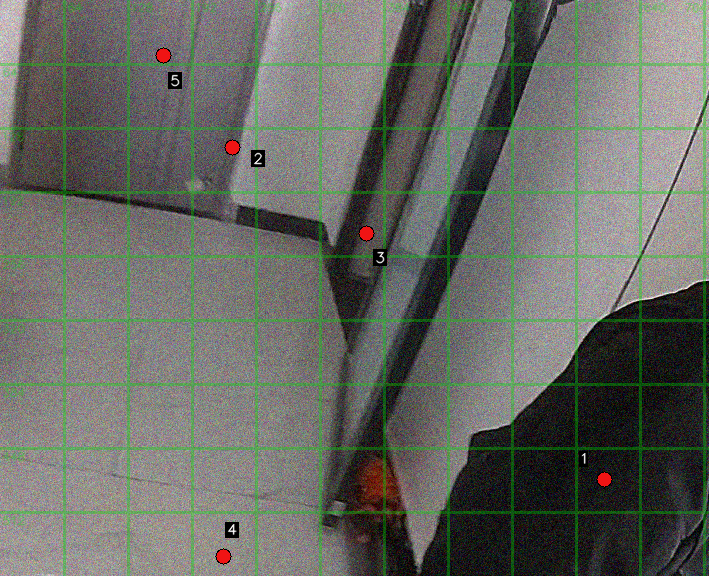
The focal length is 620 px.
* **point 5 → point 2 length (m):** 0.4
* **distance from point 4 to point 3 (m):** 1.4
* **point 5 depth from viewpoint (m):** 2.1
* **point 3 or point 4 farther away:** point 3
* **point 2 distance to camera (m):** 2.3
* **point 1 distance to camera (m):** 0.4
